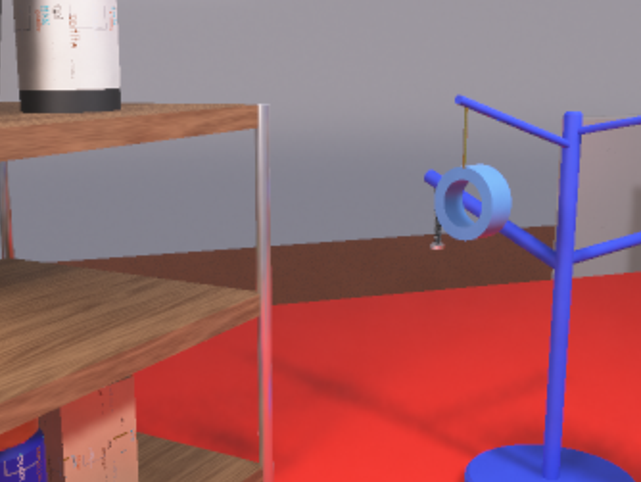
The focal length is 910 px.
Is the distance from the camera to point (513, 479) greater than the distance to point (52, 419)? yes
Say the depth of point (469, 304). 130.1 cm
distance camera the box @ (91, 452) 64.1 cm
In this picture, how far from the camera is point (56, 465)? 62.6 cm
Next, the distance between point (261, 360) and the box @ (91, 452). 15.1 cm
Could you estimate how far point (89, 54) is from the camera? 58.9 cm
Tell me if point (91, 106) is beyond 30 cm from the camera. yes
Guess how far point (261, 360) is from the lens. 71.3 cm
